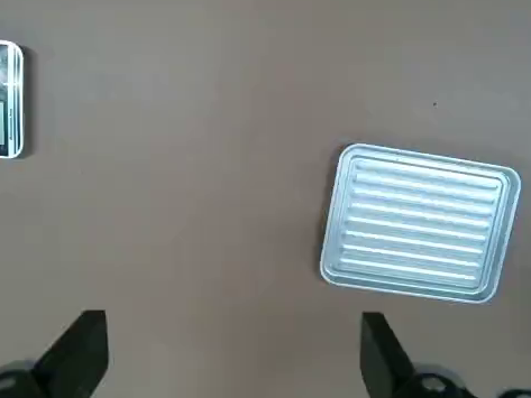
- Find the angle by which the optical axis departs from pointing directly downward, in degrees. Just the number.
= 11
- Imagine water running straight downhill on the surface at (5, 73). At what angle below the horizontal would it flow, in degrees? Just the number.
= 2
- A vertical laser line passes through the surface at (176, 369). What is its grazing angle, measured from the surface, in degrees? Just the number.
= 90
